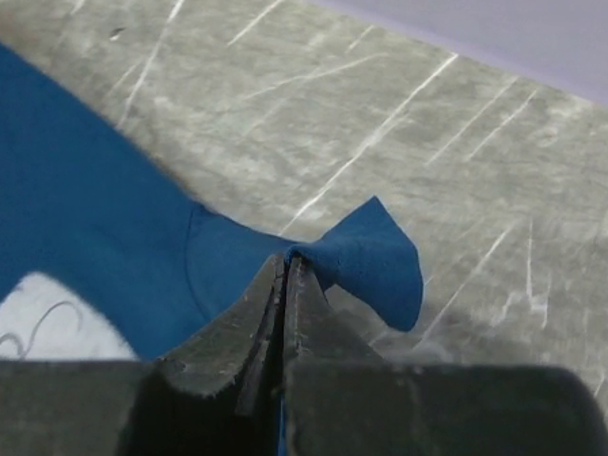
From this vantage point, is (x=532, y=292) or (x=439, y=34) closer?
(x=532, y=292)

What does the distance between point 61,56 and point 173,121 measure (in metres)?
0.14

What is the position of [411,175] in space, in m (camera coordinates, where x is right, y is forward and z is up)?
(0.074, 0.364, 0.036)

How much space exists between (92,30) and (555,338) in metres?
0.44

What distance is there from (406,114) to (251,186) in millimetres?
123

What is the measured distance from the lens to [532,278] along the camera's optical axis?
1.080 feet

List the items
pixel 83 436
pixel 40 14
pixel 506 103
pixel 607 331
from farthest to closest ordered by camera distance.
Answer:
1. pixel 40 14
2. pixel 506 103
3. pixel 607 331
4. pixel 83 436

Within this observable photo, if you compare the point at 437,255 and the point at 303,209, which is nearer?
the point at 437,255

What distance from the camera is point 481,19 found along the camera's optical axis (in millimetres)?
363

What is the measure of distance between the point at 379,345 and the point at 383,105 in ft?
0.56

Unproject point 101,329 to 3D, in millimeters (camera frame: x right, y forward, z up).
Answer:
(-144, 383, -72)

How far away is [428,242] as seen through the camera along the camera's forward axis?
0.35 metres

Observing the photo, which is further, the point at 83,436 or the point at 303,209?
the point at 303,209

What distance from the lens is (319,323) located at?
96mm

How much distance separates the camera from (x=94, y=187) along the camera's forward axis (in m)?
0.41

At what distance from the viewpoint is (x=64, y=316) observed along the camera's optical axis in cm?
39.2

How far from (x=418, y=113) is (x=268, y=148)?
0.368ft

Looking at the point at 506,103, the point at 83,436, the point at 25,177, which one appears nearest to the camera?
the point at 83,436

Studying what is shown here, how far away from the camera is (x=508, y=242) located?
1.110 ft

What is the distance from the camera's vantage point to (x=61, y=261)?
1.313 feet

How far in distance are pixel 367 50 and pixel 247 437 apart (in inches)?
14.88

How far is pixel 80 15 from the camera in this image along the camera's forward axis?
47.4 cm

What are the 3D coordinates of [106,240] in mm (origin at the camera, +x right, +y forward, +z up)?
(-146, 397, -9)
